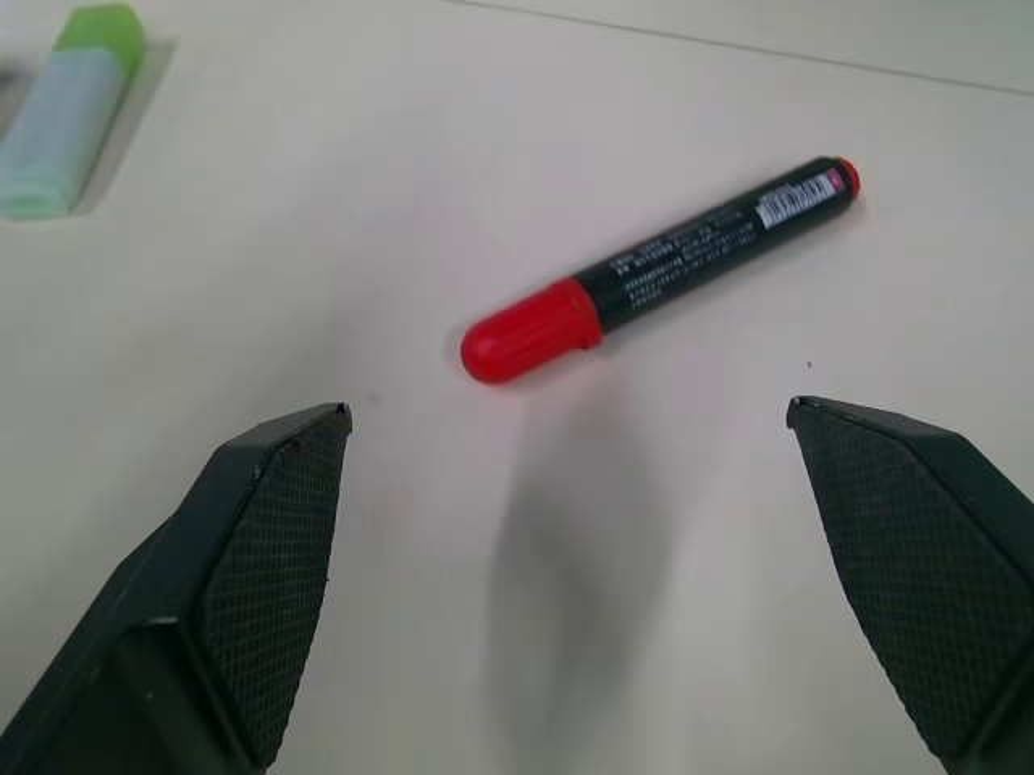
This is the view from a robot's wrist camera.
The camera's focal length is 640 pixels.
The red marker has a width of 0.017 m.
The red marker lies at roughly 0.167 m from the camera.
